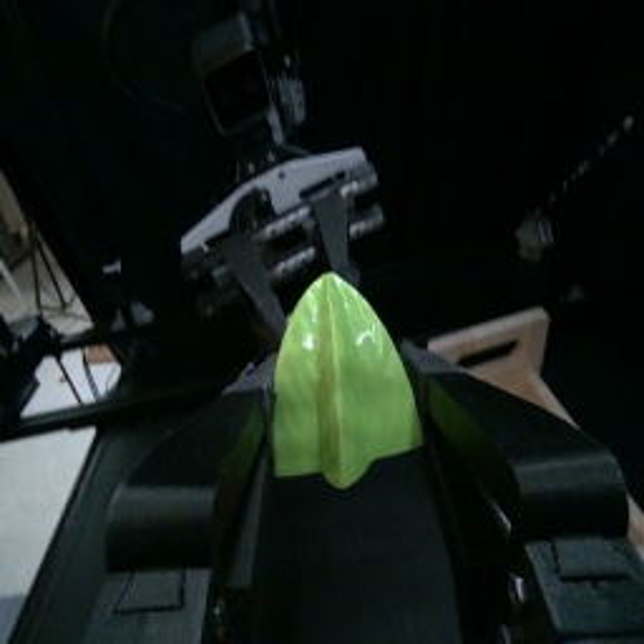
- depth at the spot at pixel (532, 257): 26.8 in
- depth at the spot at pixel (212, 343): 25.8 in
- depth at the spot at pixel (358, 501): 16.8 in
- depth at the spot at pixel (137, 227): 24.4 in
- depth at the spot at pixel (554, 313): 22.2 in
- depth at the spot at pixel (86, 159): 22.5 in
